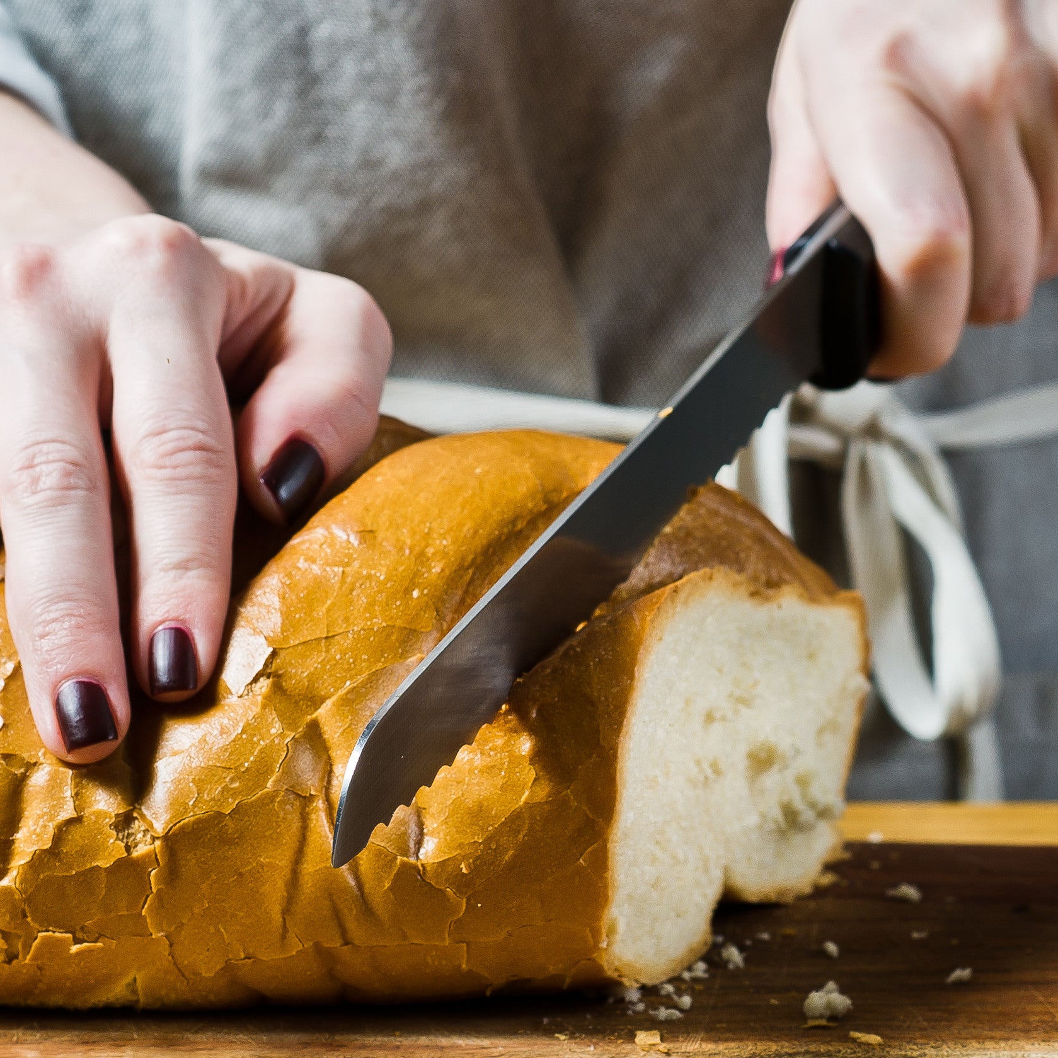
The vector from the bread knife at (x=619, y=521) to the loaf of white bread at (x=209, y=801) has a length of 10.2 centimetres.
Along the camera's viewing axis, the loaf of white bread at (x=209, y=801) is 56.9 centimetres out.
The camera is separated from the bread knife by 58.9 centimetres.
